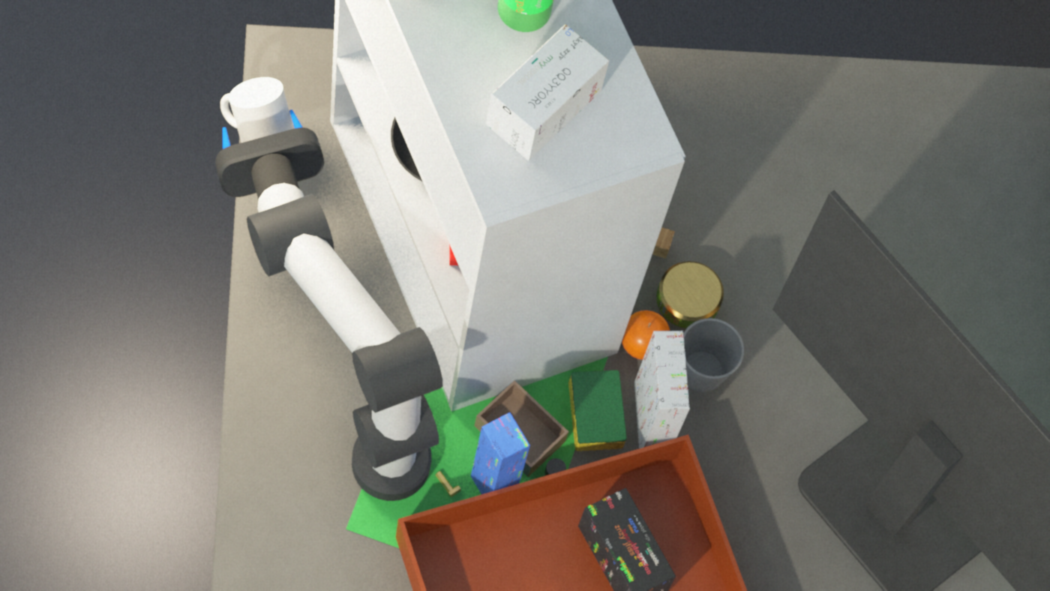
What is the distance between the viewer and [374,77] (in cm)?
305.3

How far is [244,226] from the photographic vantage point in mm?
3173

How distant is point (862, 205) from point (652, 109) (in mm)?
698

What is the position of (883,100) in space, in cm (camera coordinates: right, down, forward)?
(49.3, -26.7, 333.5)

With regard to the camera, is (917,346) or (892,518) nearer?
(917,346)

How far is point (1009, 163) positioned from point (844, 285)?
58.0 cm

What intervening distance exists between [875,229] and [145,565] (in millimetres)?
1199

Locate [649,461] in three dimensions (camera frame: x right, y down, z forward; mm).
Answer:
(158, 210, 3071)

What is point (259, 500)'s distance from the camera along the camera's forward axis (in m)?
3.03

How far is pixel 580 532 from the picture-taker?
3049 mm

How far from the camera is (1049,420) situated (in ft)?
10.41

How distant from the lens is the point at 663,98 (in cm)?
330.5

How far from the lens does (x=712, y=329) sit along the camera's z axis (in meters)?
3.11

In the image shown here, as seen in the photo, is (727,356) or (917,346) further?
(727,356)

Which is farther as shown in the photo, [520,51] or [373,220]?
[373,220]

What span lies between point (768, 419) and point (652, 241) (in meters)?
0.42

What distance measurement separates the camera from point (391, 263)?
3159 mm
